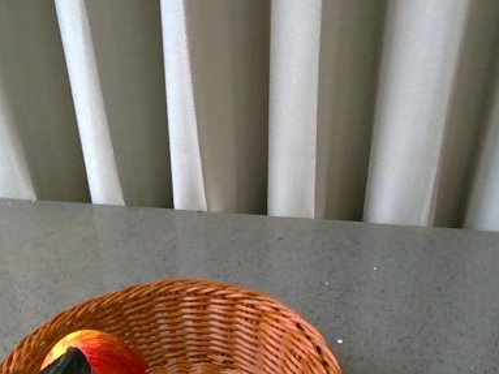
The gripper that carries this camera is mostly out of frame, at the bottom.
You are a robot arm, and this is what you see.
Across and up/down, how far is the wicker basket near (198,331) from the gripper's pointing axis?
Left by 50 mm / down by 202 mm
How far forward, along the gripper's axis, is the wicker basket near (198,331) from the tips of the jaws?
Around 270 mm
